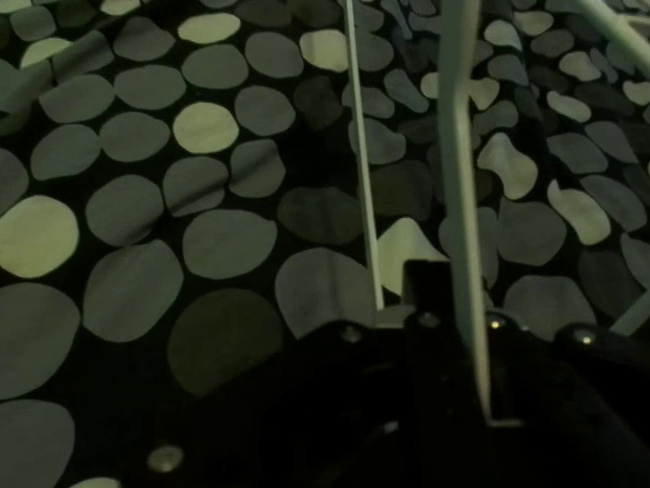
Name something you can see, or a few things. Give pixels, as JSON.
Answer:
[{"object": "hanger", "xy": [460, 157]}]

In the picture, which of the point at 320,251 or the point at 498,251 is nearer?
the point at 320,251

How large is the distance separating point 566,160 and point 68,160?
1.127 ft

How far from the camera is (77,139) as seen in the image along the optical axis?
313mm

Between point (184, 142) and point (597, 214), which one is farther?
point (597, 214)

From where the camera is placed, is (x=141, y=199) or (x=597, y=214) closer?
(x=141, y=199)

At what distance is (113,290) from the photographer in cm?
26.9

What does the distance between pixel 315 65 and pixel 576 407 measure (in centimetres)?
33.7

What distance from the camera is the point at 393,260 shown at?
291 millimetres

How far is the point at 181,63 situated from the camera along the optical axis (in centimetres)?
36.7

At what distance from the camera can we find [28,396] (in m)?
0.238

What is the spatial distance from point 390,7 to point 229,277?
0.310 m

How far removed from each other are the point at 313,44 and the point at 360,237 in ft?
0.573

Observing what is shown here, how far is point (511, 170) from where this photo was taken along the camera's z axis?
1.232 feet

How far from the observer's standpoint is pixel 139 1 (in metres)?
0.416

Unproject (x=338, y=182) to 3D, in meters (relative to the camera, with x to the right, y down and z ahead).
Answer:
(0.008, -0.037, 0.329)

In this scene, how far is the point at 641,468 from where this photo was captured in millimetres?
75

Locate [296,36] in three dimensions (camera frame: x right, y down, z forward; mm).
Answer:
(-21, -150, 400)
